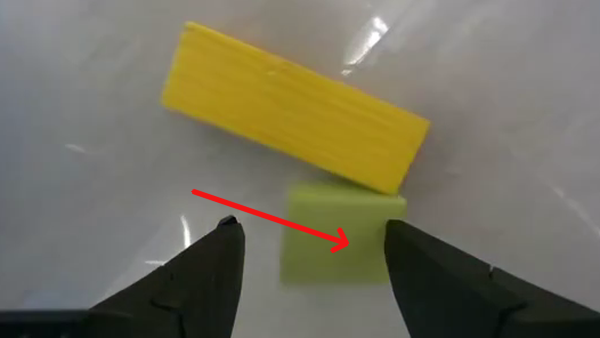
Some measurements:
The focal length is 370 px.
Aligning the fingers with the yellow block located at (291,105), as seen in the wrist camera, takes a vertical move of 4 centimetres up.
